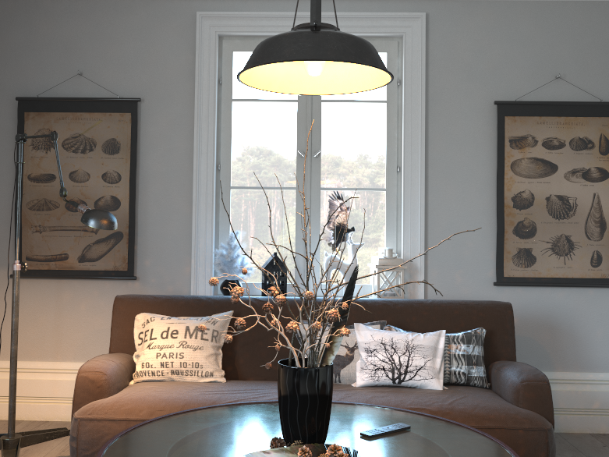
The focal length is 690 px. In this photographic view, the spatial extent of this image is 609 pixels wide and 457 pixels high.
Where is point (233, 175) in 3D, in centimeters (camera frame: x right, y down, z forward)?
(-45, -33, 436)

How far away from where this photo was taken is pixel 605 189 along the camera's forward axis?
14.0 ft

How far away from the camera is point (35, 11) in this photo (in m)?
4.34

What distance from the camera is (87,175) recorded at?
4.28 m

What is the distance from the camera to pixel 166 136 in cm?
432

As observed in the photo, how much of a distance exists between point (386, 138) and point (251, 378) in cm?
172

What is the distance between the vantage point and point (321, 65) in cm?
219

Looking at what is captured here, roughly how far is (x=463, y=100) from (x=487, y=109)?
0.16m

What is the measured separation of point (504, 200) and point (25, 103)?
3043 mm

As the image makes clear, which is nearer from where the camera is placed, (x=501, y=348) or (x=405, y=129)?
(x=501, y=348)

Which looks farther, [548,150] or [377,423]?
[548,150]

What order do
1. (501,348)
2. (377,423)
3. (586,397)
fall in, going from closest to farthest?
1. (377,423)
2. (501,348)
3. (586,397)

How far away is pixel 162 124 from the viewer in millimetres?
4321

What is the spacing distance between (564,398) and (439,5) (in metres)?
2.53

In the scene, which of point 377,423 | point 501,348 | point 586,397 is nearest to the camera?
point 377,423

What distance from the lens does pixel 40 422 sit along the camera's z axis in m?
4.23

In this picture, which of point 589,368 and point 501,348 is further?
point 589,368

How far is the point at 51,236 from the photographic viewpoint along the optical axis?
169 inches

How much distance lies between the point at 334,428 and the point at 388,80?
47.7 inches

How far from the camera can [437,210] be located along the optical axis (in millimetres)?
4303

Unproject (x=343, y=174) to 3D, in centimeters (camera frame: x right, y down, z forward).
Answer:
(25, -34, 435)

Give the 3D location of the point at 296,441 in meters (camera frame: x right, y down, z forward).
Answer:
(-0.02, 0.66, 2.15)

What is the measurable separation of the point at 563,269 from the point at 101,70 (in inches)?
123
